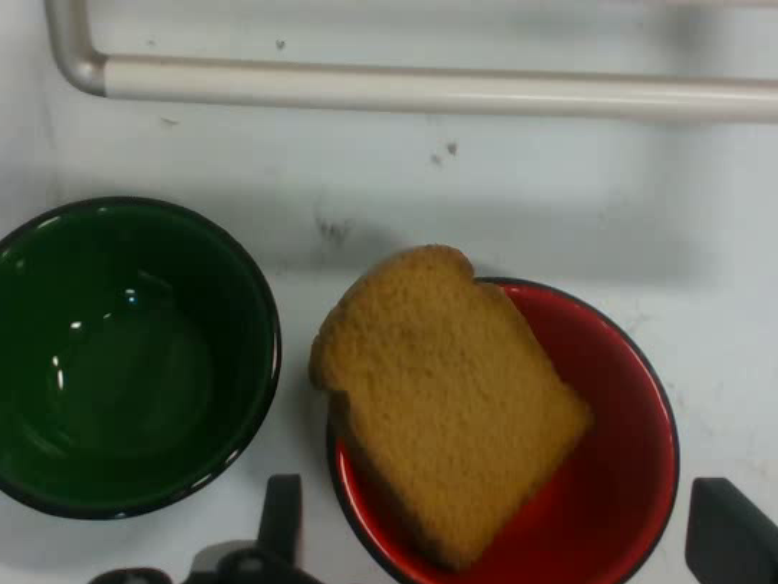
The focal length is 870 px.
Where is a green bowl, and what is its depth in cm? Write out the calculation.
Pixel: (109, 355)
Opposite edges: (110, 198), (110, 517)
Apparent size = 517 − 198 = 319 px
Physical size ≈ 15.1 cm
Depth = focal length × physical size ÷ apparent size = 870 × 15.1 ÷ 319 = 41.2 cm
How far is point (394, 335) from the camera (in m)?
0.38
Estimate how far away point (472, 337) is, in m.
0.40
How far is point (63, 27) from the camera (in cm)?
36.3
